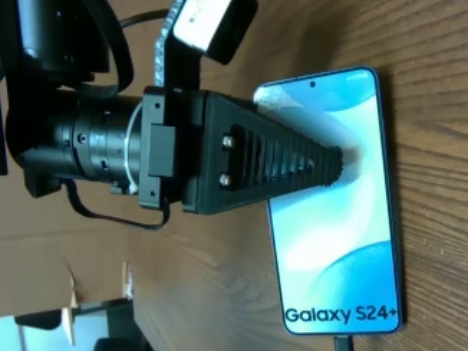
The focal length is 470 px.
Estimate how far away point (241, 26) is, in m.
0.28
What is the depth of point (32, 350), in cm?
296.4
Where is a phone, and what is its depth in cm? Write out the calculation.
Location: (332, 222)
Endpoints: (314, 75), (345, 334)
Span in the image = √((345 − 314)² + (334 − 75)²) = 261 px
Physical span ≈ 15.7 cm
Distance from the camera = focal length × physical span / span in the image = 470 × 15.7 / 261 = 28.3 cm
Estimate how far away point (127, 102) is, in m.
0.27
